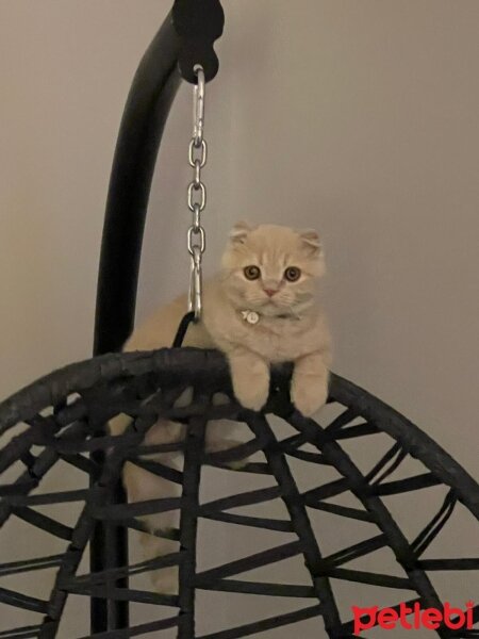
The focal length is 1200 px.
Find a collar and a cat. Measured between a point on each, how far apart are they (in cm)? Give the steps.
Collar: pixel (258, 316), depth ≈ 108.7 cm
Cat: pixel (248, 340), depth ≈ 107.9 cm
Offset in the image plane ≈ 2.3 cm
Depth offset = 108.7 − 107.9 = 0.8 cm
Total distance = √(offset in the image plane² + depth offset²) = √(2.3² + 0.8²) = 2.4 cm
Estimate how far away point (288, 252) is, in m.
1.099
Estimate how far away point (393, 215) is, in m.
1.410
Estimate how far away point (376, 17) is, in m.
1.399
